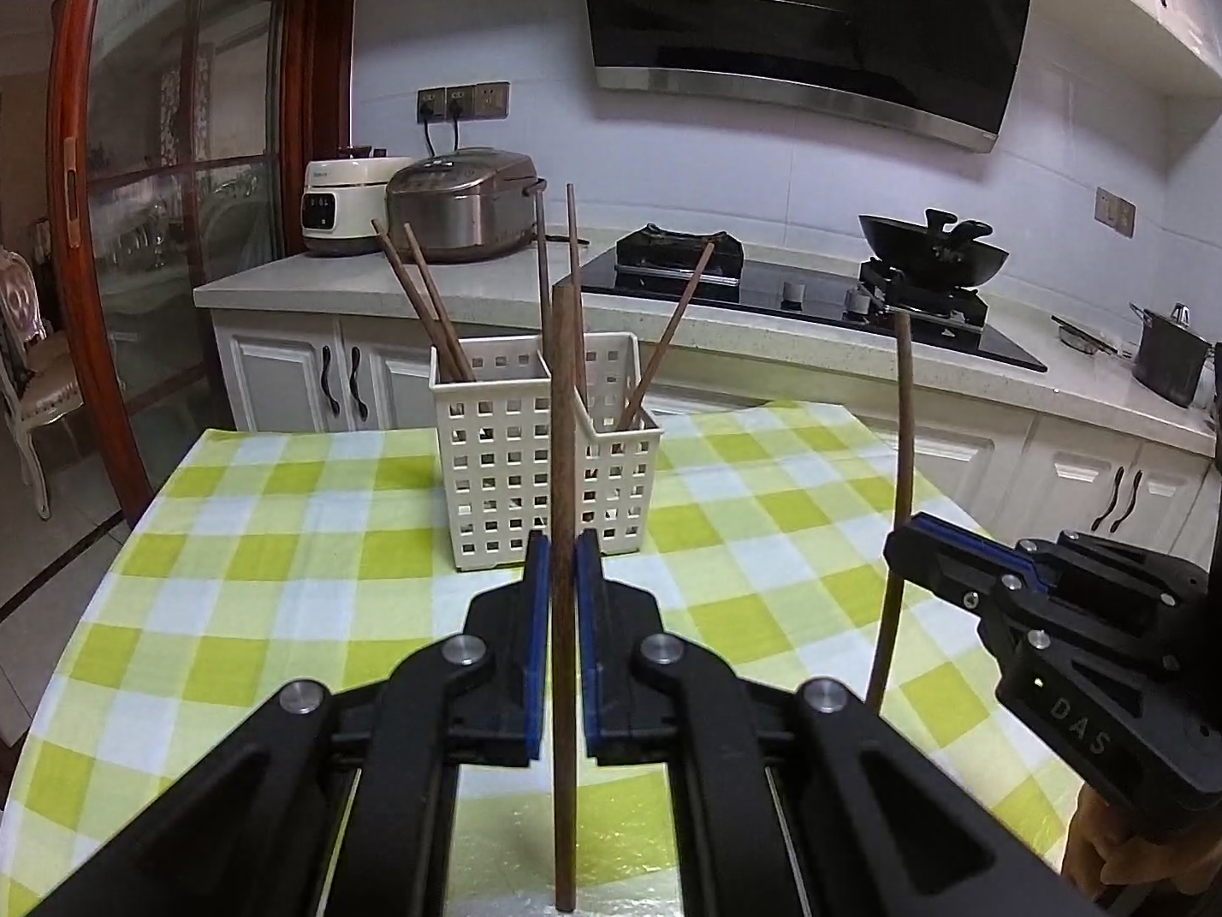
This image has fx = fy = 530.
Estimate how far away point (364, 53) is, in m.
1.132
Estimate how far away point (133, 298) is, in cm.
84.4
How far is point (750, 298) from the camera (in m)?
0.730
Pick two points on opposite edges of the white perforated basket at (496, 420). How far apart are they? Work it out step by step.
Real span ≈ 16.0 cm
Opposite edges: (483, 339), (514, 563)
Span in the image = √((514 − 483)² + (563 − 339)²) = 226 px
